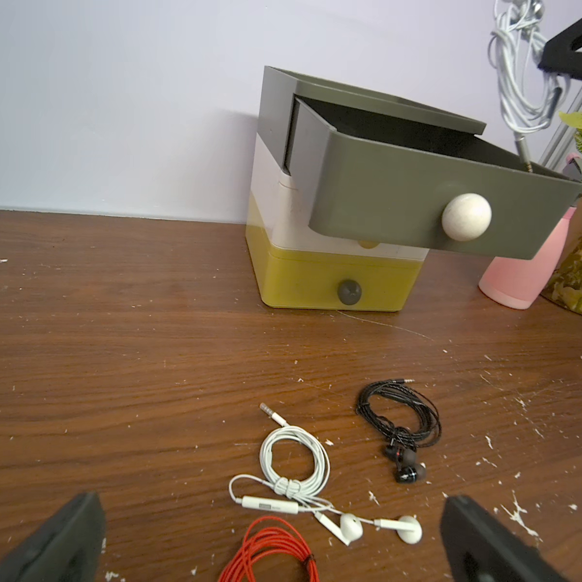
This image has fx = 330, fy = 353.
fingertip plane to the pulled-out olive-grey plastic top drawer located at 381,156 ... 6 inches.
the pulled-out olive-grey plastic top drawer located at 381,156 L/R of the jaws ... Right.
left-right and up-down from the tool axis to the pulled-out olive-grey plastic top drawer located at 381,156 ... Right 2 inches / up 3 inches.
